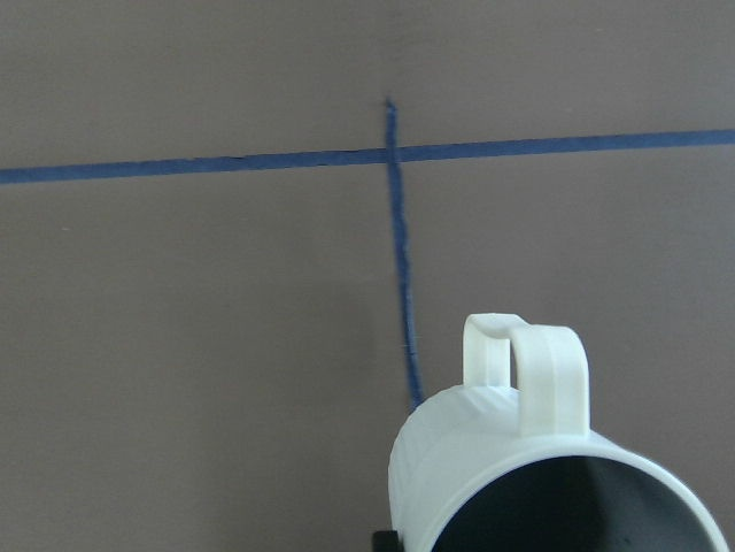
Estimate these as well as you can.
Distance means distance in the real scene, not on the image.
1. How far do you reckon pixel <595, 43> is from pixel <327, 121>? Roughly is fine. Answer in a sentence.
Pixel <595, 43> and pixel <327, 121> are 0.19 m apart.
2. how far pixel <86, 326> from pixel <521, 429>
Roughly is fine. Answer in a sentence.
Pixel <86, 326> and pixel <521, 429> sit about 0.29 m from each other.
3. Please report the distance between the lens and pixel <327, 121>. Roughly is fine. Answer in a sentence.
Measured from the camera, pixel <327, 121> is 0.35 m away.
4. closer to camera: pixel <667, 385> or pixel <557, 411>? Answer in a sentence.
Out of pixel <667, 385> and pixel <557, 411>, closest to the camera is pixel <557, 411>.
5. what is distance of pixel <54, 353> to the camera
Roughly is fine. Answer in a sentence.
Pixel <54, 353> has a depth from the camera of 0.34 m.
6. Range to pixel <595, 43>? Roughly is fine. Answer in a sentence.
Pixel <595, 43> lies at roughly 0.36 m from the camera.
